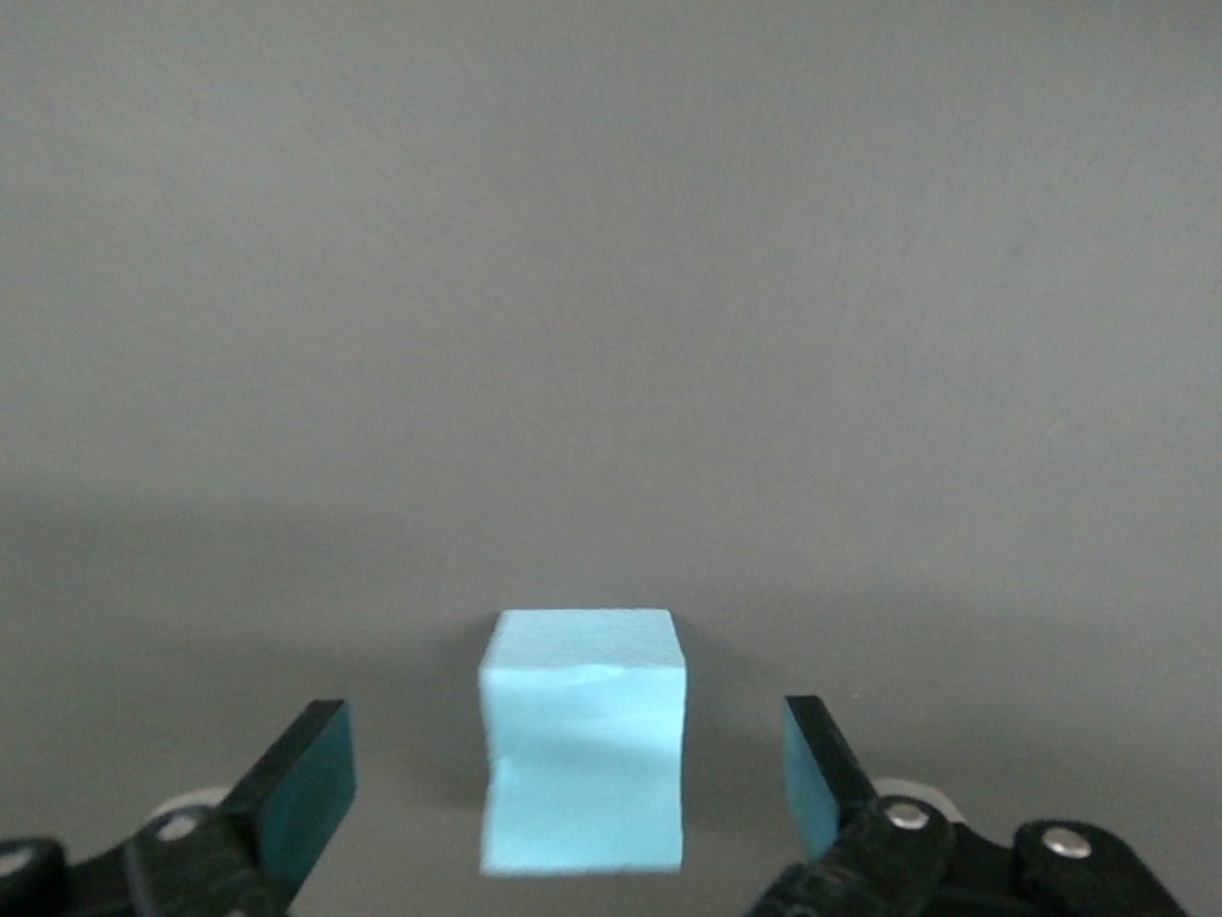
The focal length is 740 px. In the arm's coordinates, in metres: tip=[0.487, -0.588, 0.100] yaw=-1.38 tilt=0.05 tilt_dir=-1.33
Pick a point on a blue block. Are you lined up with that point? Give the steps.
Blue block: at (583, 734)
Where the gripper would land: (574, 652)
Offset right in the picture: about 0.003 m
Offset up in the picture: about -0.023 m
Picture right, in the arm's axes = (cos(yaw), sin(yaw)) = (cos(-1.38), sin(-1.38)) = (0.190, -0.982)
Picture up, in the arm's axes = (-sin(yaw), cos(yaw)) = (0.982, 0.190)
Move = offset right * picture right + offset up * picture up = 0.003 * (0.190, -0.982) + (-0.023) * (0.982, 0.190) = (-0.022, -0.007) m
Target = tip + move = (0.487, -0.588) + (-0.022, -0.007) = (0.465, -0.595) m
Length of the move = sqrt((-0.022)^2 + (-0.007)^2) = 0.023 m
Lined up (within 0.02 m)? 0.023 >= 0.02, so no
